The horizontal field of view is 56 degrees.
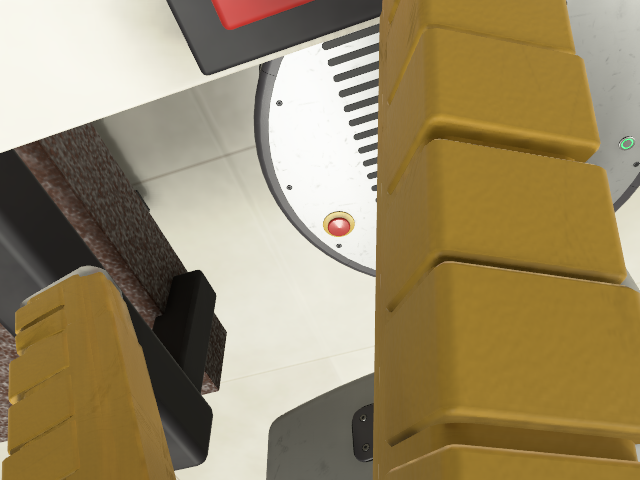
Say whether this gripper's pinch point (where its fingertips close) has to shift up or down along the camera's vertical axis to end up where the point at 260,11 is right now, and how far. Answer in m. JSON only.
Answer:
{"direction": "up", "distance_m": 0.045}

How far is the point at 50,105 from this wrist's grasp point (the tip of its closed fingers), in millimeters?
126

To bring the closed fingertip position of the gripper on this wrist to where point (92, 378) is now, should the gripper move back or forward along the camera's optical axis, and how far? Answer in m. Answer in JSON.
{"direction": "back", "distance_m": 0.027}

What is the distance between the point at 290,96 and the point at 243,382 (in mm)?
943

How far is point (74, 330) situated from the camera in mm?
127

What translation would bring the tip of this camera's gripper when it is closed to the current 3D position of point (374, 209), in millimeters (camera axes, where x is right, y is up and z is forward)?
(75, 38, 746)

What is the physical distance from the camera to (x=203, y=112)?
1054 millimetres

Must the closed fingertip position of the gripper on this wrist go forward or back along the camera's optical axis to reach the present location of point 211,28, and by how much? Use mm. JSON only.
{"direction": "forward", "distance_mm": 24}

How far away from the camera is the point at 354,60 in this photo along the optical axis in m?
0.743

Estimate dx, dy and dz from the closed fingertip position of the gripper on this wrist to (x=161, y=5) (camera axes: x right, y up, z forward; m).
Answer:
(-0.055, 0.067, 0.047)

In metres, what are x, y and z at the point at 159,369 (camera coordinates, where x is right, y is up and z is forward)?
(-0.129, -0.104, 0.483)

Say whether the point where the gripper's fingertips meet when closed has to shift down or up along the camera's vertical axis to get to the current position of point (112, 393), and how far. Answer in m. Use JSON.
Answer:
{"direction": "down", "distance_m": 0.035}

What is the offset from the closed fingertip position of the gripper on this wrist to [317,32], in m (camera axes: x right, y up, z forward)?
(-0.006, 0.051, 0.025)

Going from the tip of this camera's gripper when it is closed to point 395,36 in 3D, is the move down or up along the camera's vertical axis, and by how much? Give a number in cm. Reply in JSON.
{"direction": "up", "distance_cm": 1.7}

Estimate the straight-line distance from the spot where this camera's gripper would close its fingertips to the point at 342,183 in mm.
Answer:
720

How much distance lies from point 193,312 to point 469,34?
56.0 cm

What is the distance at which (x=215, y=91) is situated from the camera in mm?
1030

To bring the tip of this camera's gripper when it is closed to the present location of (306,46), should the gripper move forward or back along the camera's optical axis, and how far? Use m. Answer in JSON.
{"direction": "forward", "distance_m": 0.057}

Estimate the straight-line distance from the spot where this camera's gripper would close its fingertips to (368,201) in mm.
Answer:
741

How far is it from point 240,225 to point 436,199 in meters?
1.175
